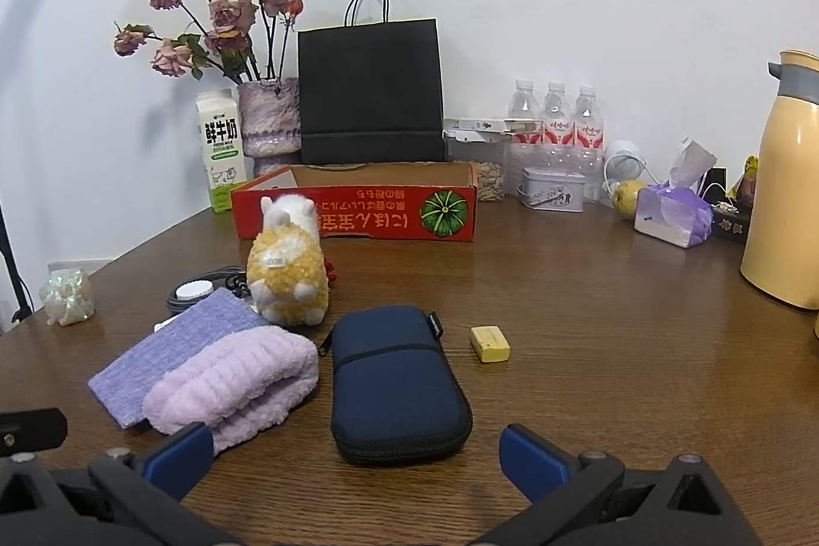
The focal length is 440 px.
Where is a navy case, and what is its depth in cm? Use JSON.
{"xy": [400, 404], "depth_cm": 22.5}
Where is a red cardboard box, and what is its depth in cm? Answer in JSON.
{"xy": [430, 201], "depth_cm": 51.5}
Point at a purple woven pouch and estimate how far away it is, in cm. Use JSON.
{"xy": [124, 383], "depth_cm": 28.5}
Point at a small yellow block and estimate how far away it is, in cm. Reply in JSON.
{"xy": [489, 343], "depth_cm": 29.7}
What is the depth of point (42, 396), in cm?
28.5
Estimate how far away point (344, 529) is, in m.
0.187
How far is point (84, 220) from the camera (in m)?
1.068
